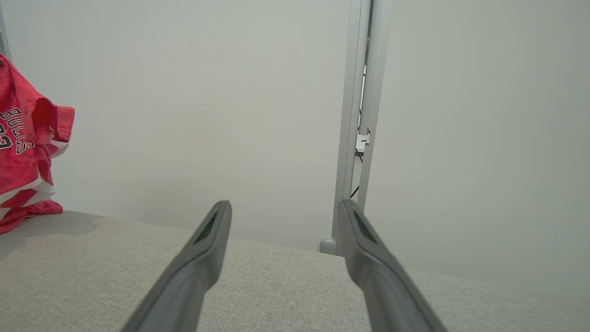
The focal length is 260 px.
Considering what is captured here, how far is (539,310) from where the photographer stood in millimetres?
265

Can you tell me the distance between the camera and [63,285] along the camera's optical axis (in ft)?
0.79

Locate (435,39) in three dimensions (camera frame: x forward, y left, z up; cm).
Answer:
(47.0, -24.8, 22.4)

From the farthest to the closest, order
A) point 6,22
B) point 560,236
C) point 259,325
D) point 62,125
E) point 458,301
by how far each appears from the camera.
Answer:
point 6,22 → point 560,236 → point 62,125 → point 458,301 → point 259,325

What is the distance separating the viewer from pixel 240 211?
0.65m

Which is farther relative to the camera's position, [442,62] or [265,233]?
[265,233]

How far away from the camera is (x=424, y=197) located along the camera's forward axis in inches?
21.56

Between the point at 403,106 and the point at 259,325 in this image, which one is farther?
the point at 403,106

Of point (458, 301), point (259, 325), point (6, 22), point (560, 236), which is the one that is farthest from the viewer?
point (6, 22)

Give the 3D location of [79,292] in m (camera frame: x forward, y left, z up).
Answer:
(0.234, 0.206, -0.121)

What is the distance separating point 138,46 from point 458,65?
68.0 cm

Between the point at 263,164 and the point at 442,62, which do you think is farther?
the point at 263,164

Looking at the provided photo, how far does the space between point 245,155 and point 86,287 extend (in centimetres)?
40.4

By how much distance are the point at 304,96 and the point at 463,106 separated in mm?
293

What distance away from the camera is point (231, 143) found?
60.9cm

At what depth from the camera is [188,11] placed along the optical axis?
0.55 metres

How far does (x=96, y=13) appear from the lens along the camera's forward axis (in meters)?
0.59

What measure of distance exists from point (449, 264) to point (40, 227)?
29.37 inches

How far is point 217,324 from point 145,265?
127 mm

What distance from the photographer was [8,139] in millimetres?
316

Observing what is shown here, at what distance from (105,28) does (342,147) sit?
2.098ft

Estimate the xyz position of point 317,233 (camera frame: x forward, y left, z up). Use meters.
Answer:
(0.621, -0.051, -0.157)

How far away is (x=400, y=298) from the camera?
0.07 m
